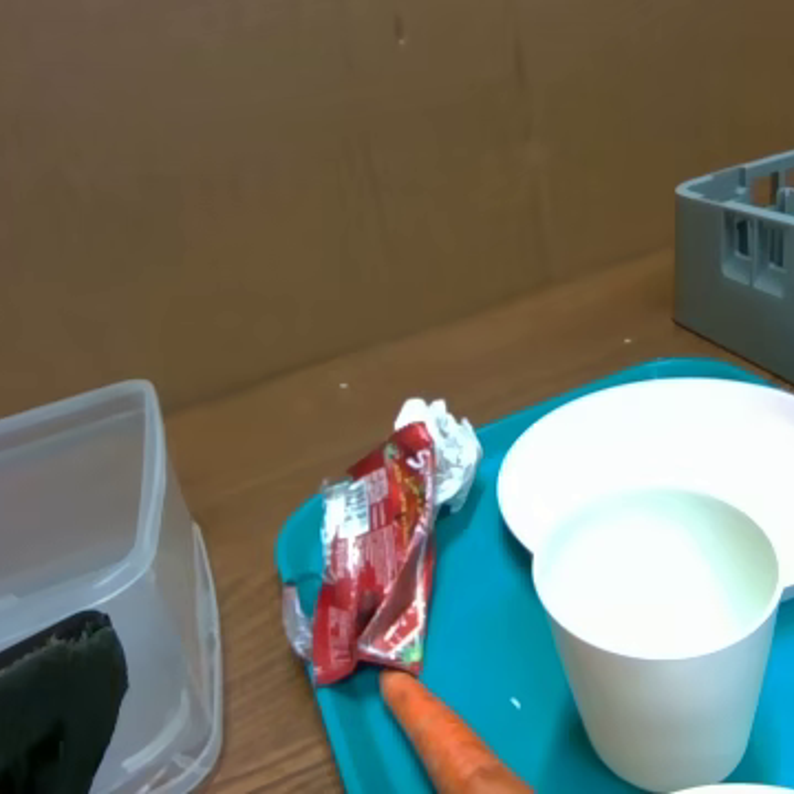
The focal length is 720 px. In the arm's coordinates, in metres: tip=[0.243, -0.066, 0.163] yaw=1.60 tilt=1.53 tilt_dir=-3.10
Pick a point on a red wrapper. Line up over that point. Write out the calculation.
Red wrapper: pixel (378, 528)
Going straight down, the gripper lands: below the image
Error right in the image ≈ -0.071 m
Error up in the image ≈ 0.224 m
Image right, in the arm's axes = (cos(yaw), sin(yaw)) = (cos(1.60), sin(1.60)) = (-0.029, 1.000)
Image up, in the arm's axes = (-sin(yaw), cos(yaw)) = (-1.000, -0.029)
Move = error right × image right + error up × image up = -0.071 × (-0.029, 1.000) + 0.224 × (-1.000, -0.029) = (-0.222, -0.077) m
Goal = tip + move = (0.243, -0.066) + (-0.222, -0.077) = (0.021, -0.143) m
Length of the move = √((-0.222)² + (-0.077)²) = 0.235 m
Lined up before the move (within 0.02 m)? 0.235 ≥ 0.02, so no
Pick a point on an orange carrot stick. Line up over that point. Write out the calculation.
Orange carrot stick: pixel (435, 724)
Going straight down, the gripper lands: below the image
Error right in the image ≈ -0.039 m
Error up in the image ≈ 0.111 m
Image right, in the arm's axes = (cos(yaw), sin(yaw)) = (cos(1.60), sin(1.60)) = (-0.029, 1.000)
Image up, in the arm's axes = (-sin(yaw), cos(yaw)) = (-1.000, -0.029)
Move = error right × image right + error up × image up = -0.039 × (-0.029, 1.000) + 0.111 × (-1.000, -0.029) = (-0.110, -0.042) m
Goal = tip + move = (0.243, -0.066) + (-0.110, -0.042) = (0.133, -0.108) m
Length of the move = √((-0.110)² + (-0.042)²) = 0.118 m
Lined up before the move (within 0.02 m)? 0.118 ≥ 0.02, so no
